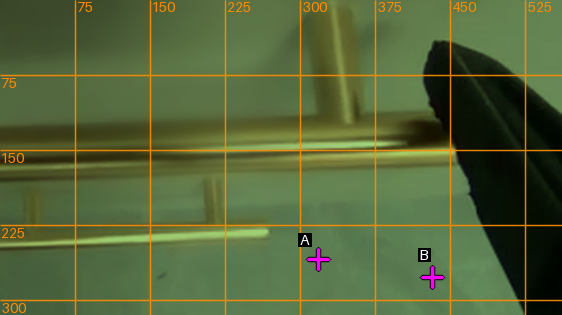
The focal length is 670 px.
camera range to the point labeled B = 60.4 centimetres.
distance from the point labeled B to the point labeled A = 9.5 centimetres.
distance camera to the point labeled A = 58.2 centimetres.
